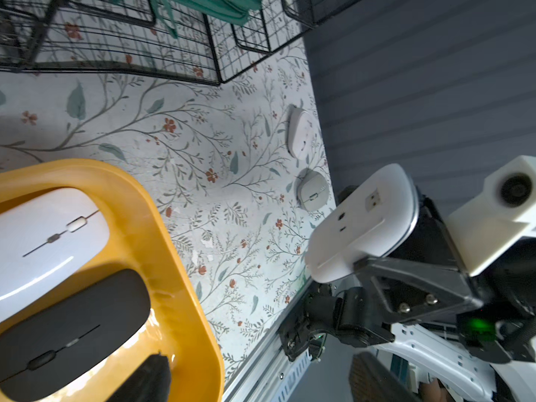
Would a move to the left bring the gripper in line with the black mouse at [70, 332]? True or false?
True.
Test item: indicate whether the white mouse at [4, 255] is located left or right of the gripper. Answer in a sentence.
Compared with the jaws, the white mouse at [4, 255] is off to the left.
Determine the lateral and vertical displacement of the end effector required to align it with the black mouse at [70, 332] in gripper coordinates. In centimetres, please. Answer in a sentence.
To line the gripper up with the black mouse at [70, 332] in its own frame, it should move 13.6 centimetres to the left and 6.2 centimetres down.
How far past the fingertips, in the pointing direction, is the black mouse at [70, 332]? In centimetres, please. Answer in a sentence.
Counting only the direction the gripper points, the black mouse at [70, 332] is ahead of the jaw tips by 6.8 centimetres.
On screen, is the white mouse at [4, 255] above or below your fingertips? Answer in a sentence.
The white mouse at [4, 255] appears above the fingertips in the photo.
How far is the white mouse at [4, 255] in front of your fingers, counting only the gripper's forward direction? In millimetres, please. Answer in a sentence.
The gripper's remaining advance to be level with the white mouse at [4, 255] is 72 millimetres.
